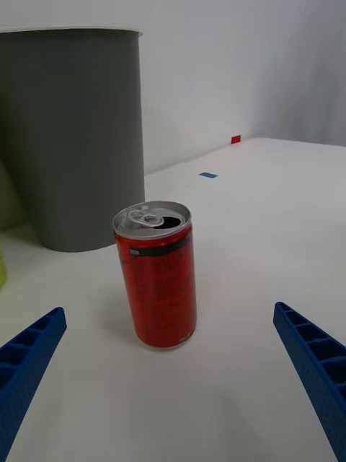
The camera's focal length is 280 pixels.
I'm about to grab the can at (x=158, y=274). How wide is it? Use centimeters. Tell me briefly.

The can at (x=158, y=274) measures 4.9 centimeters across.

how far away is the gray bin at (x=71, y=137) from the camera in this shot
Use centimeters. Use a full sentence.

In this image, the depth of the gray bin at (x=71, y=137) is roughly 28.2 centimeters.

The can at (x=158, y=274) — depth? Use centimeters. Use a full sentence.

Relative to the camera, the can at (x=158, y=274) sits at a depth of 18.0 centimeters.

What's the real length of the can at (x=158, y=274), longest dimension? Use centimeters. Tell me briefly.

The estimated length of the can at (x=158, y=274) is 11.2 centimeters.

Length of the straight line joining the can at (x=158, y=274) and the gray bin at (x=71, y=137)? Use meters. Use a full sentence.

In the real scene, the can at (x=158, y=274) and the gray bin at (x=71, y=137) are separated by 0.183 meters, point to point.

